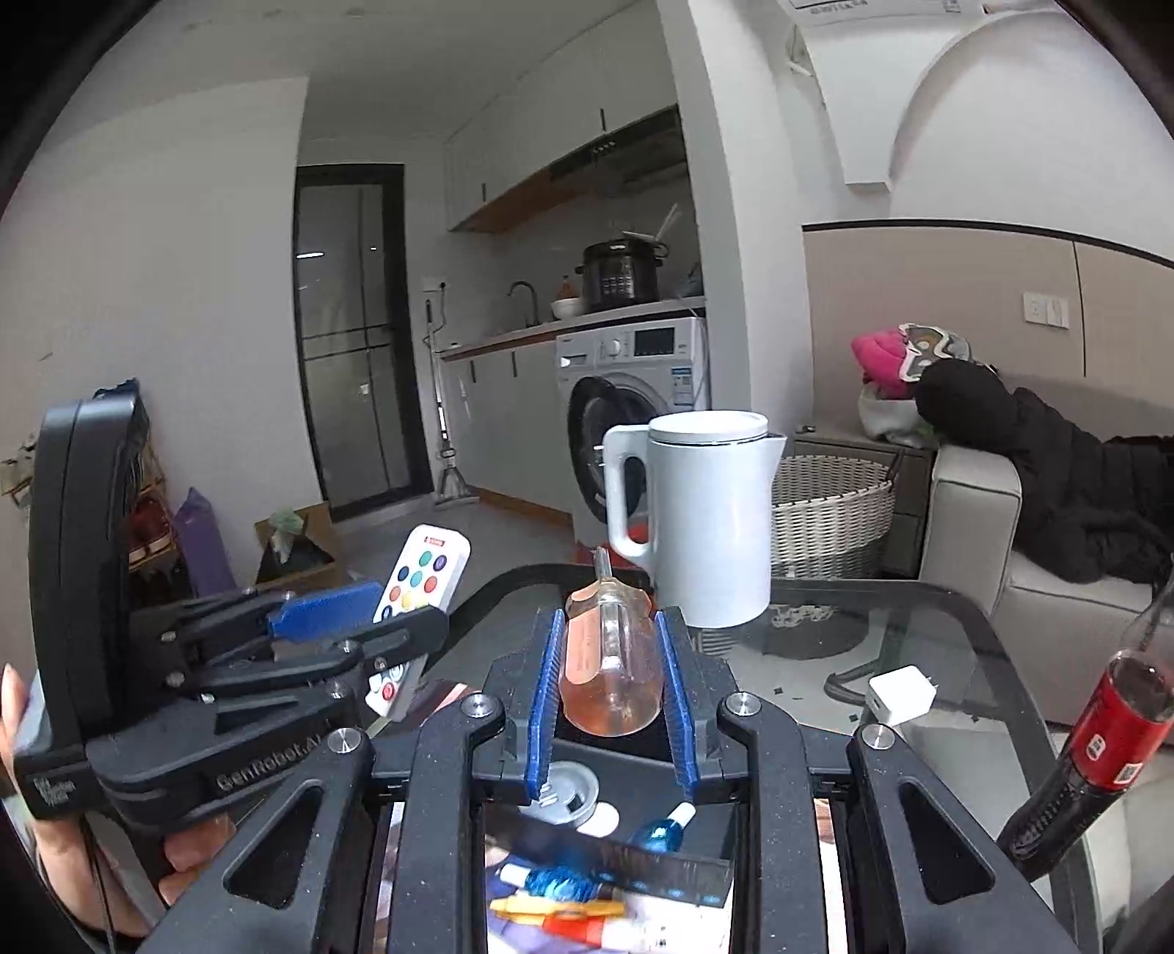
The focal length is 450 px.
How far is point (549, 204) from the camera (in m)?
2.073
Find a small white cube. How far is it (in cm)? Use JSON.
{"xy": [899, 697], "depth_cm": 30.1}
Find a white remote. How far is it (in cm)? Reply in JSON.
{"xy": [434, 558], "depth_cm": 18.6}
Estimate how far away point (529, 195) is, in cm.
191.5
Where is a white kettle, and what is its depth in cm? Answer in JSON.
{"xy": [711, 465], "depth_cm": 43.6}
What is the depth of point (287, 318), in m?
1.312
